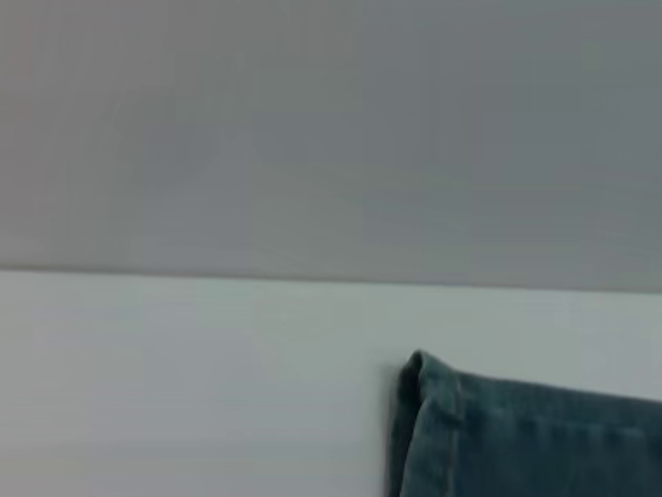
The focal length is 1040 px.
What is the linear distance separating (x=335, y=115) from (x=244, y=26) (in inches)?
2.16

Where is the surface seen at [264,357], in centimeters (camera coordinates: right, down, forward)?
(-2.7, 4.5, 42.5)

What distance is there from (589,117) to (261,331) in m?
0.154

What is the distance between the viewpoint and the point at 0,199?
1.291 feet

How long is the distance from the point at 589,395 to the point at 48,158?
23.4 cm

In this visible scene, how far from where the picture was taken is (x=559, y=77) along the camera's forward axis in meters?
0.388

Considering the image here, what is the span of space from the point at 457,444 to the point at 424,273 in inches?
3.59

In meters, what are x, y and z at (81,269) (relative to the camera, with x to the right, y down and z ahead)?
(-0.105, 0.009, 0.432)

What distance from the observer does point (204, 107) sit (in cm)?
37.1

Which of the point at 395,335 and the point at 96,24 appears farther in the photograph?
the point at 395,335

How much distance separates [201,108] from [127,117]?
0.027 m

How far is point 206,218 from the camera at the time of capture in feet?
1.374

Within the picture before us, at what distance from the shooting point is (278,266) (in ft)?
1.472

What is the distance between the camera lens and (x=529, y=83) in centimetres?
38.7

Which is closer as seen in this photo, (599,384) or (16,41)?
(16,41)

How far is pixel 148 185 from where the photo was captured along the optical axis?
1.310 ft

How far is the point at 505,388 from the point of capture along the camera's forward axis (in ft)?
1.399

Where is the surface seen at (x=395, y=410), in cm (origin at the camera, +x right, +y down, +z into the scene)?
(2.5, 6.4, 41.4)

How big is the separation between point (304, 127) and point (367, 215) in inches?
2.38

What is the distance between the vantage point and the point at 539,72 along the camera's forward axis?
38.4 centimetres
